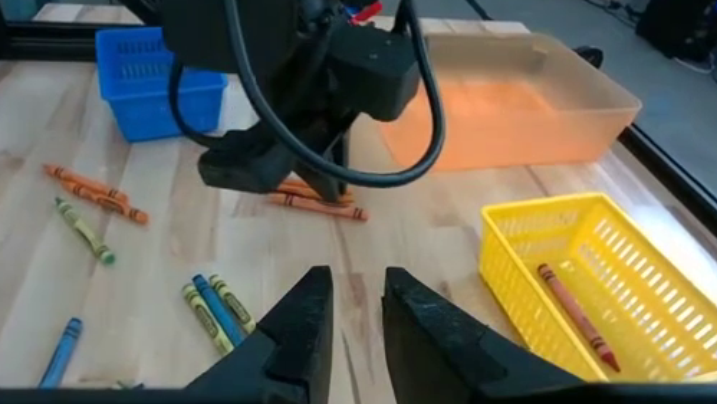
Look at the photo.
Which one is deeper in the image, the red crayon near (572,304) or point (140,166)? Point (140,166).
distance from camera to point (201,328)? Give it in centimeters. 30.3 centimeters.
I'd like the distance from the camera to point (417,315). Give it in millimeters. 82 millimeters.
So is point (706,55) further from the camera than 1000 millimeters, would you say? Yes.
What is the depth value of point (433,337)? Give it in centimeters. 7.4 centimeters.
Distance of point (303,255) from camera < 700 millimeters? Yes.
